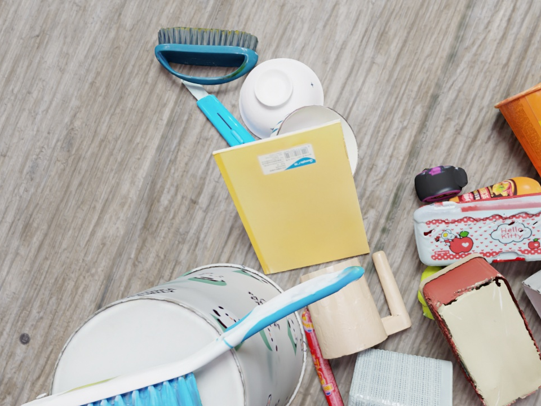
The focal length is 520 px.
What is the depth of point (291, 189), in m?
0.61
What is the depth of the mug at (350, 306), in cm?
64.6
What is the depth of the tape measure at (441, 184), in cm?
64.9
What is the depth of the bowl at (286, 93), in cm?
68.1
